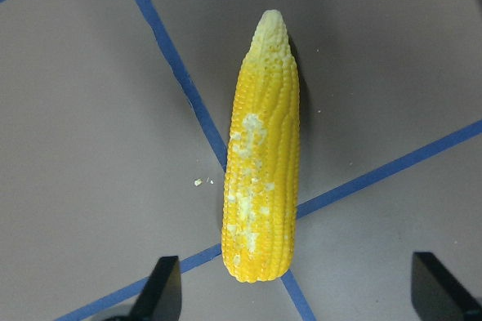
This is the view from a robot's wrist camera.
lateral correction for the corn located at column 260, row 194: left
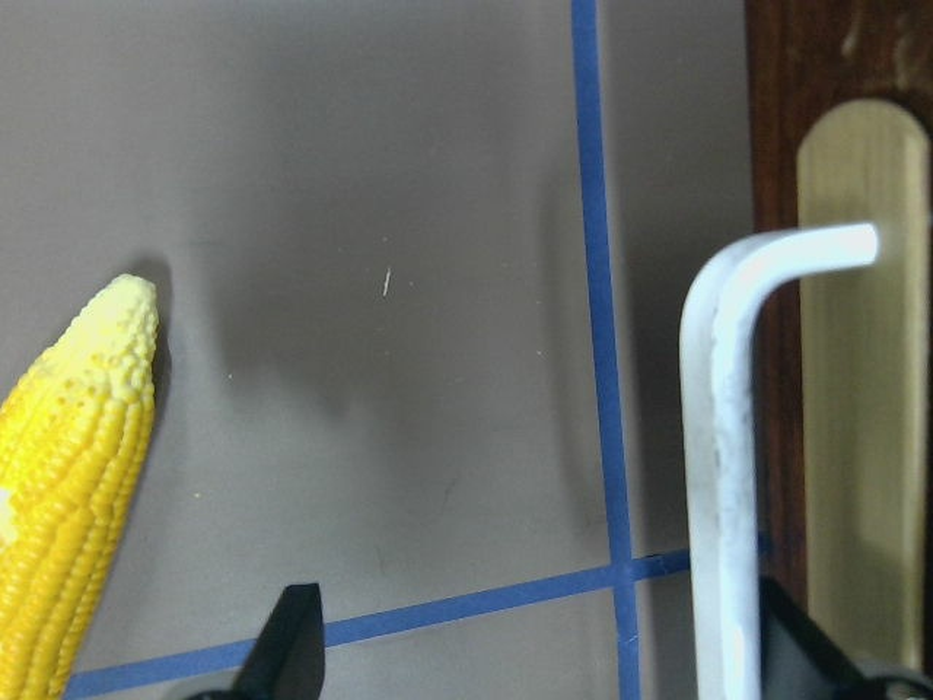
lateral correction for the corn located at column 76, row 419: left
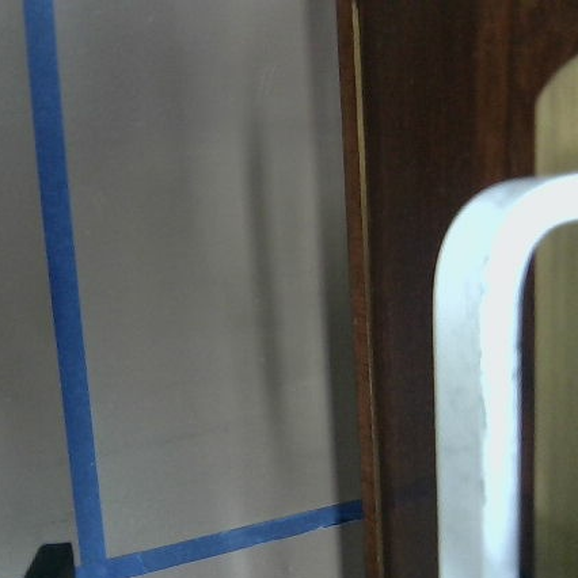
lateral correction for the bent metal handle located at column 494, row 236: right
